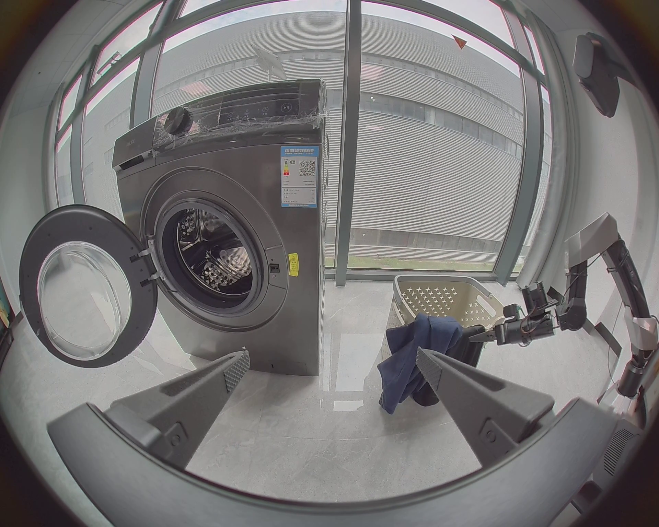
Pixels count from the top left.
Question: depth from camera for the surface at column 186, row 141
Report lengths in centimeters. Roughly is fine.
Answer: 25 centimeters.

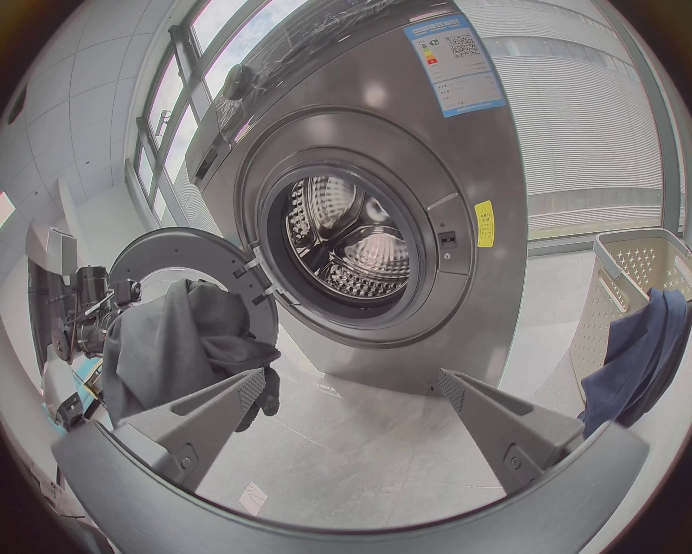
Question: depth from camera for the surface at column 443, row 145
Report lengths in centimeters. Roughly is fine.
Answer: 15 centimeters.

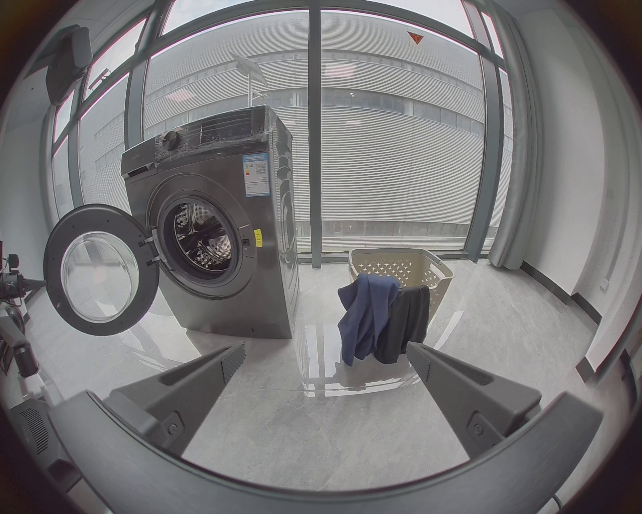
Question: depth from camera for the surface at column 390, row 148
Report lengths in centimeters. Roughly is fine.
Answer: 105 centimeters.

